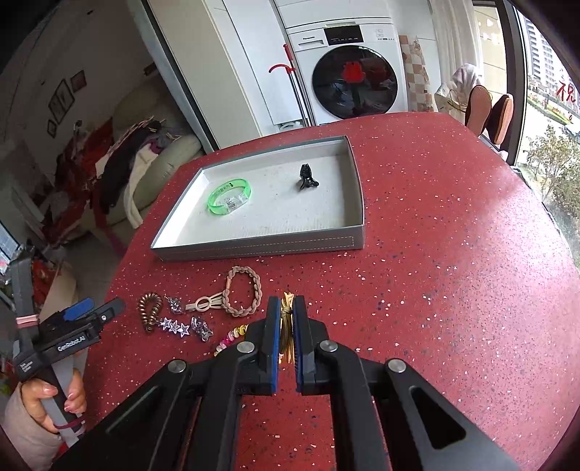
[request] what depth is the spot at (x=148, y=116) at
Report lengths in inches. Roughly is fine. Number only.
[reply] 41
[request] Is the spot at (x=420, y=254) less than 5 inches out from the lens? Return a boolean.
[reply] False
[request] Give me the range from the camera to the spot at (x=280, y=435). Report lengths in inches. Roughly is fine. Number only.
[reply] 5
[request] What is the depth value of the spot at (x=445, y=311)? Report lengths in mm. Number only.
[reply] 154
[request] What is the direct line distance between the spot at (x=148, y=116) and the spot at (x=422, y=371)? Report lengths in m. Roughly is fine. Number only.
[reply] 1.62
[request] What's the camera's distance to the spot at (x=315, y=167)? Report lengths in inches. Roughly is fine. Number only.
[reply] 13
